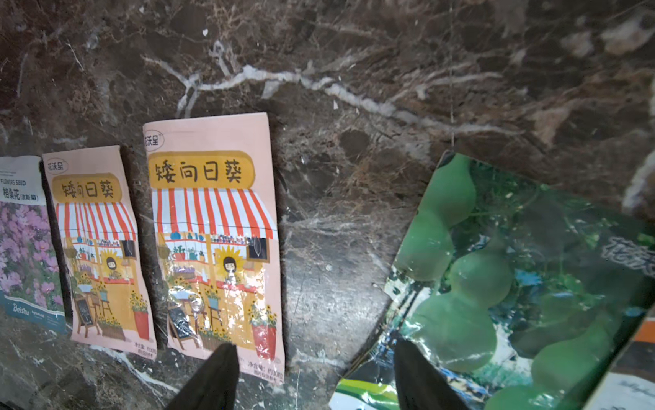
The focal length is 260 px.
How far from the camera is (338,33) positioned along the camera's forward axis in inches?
5.29

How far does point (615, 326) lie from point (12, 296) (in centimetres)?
50.3

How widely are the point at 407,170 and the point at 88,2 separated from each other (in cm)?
25.1

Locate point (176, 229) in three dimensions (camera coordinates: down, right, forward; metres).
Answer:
(0.017, -0.111, 0.182)

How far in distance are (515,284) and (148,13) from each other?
26.2 cm

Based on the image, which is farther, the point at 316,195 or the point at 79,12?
the point at 79,12

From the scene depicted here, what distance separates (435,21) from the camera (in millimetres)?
122

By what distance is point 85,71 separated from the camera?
0.19 meters

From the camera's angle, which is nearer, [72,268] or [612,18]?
[612,18]

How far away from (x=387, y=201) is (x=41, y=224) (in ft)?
1.06

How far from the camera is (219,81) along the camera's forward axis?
15.9cm

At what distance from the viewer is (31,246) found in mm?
237

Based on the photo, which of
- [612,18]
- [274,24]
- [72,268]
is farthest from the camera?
[72,268]

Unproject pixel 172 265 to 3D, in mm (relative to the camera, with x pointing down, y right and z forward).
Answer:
(43, -117, 187)

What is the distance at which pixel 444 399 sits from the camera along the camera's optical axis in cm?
6.7

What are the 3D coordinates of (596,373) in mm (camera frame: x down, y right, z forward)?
(71, 121, 122)

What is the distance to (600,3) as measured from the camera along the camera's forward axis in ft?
0.35

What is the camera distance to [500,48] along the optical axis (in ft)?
0.38

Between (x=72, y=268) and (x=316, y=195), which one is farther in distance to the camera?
(x=72, y=268)

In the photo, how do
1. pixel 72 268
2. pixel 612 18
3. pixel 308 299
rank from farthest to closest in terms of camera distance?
pixel 72 268, pixel 308 299, pixel 612 18

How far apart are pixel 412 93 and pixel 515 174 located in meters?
0.06

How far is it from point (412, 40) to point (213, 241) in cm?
16.3

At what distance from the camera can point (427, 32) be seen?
0.12 meters
